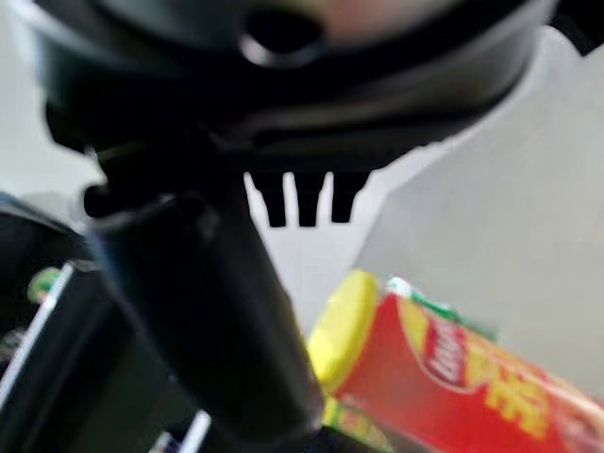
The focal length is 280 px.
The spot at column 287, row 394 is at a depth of 9.3 centimetres.
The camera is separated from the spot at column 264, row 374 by 8.7 centimetres.
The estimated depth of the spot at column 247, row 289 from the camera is 7.0 centimetres.
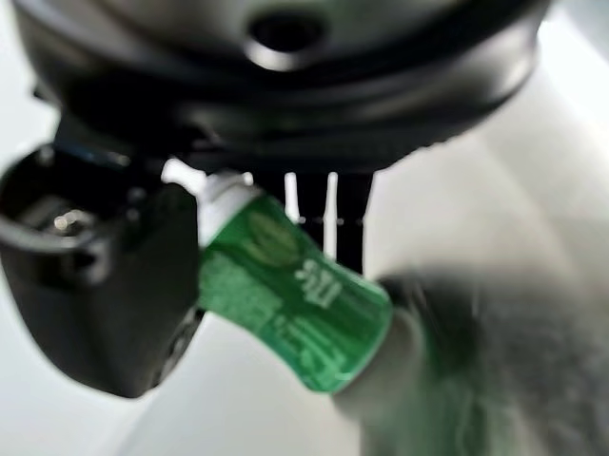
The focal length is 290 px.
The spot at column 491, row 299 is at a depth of 16.5 centimetres.
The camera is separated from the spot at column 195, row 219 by 7.8 centimetres.
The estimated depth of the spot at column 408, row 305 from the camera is 17.8 centimetres.
